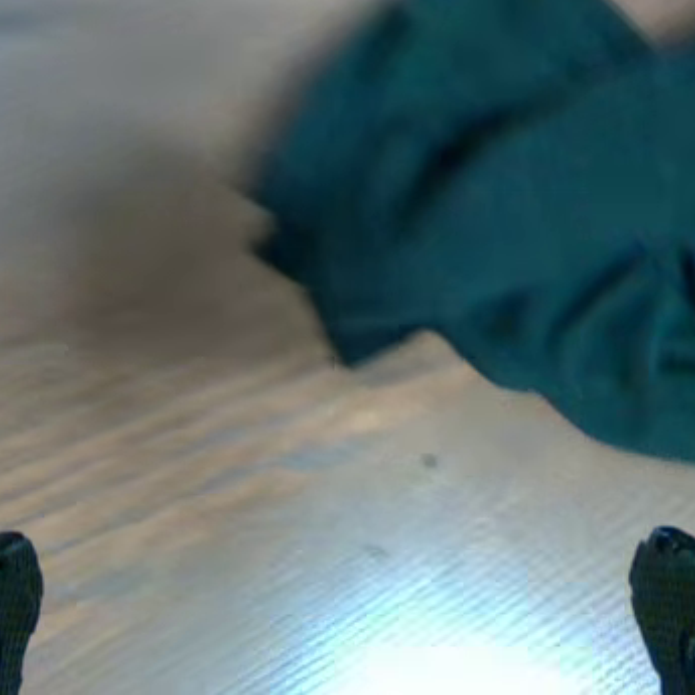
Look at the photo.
how much further does the gripper need to advance to be level with the navy garment at (667, 222)
18.0 centimetres.

Relative to my gripper, is the navy garment at (667, 222) on the left or the right?
Right.

